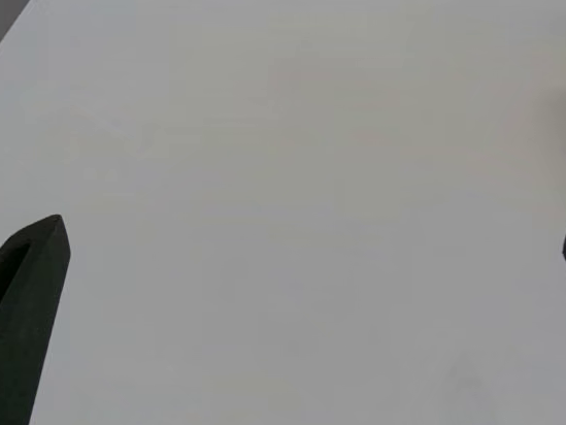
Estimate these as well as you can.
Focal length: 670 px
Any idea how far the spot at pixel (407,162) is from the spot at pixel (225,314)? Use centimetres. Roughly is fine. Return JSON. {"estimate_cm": 18}
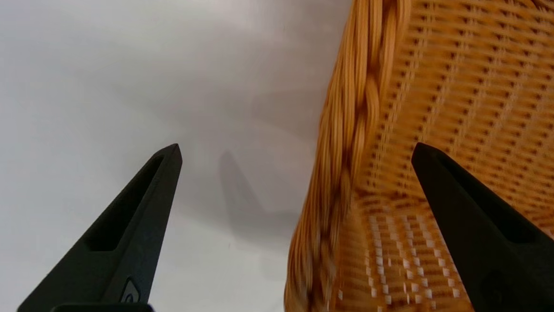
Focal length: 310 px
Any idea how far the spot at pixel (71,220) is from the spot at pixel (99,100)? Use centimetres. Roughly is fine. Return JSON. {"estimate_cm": 8}
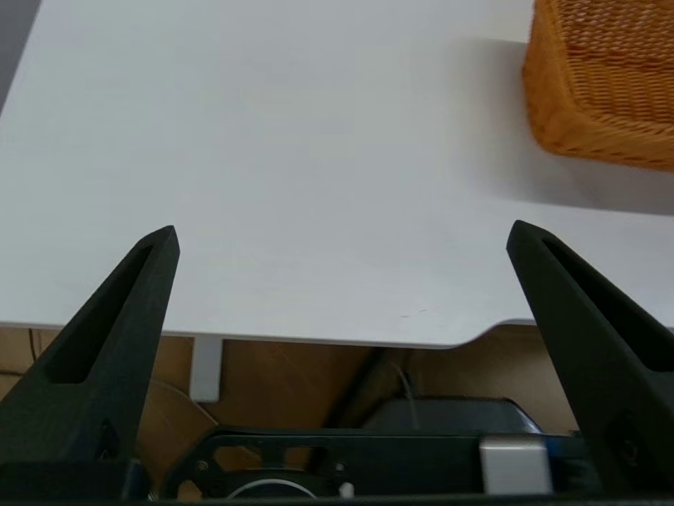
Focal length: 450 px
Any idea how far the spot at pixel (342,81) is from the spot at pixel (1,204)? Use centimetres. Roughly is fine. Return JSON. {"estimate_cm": 33}
